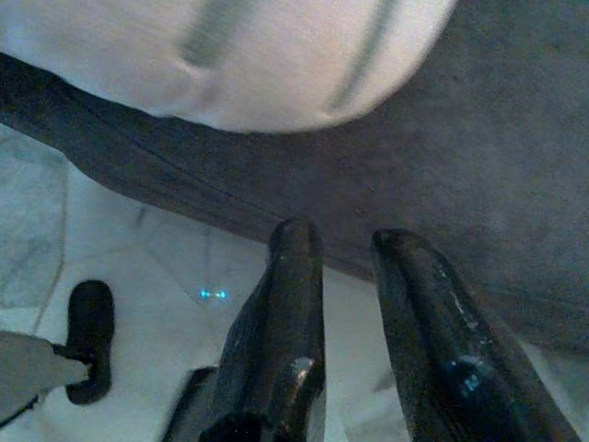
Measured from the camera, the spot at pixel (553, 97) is 257 mm away.
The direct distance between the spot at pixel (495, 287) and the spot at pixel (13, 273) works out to 700 mm.
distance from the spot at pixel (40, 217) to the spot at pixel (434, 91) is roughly 654 mm
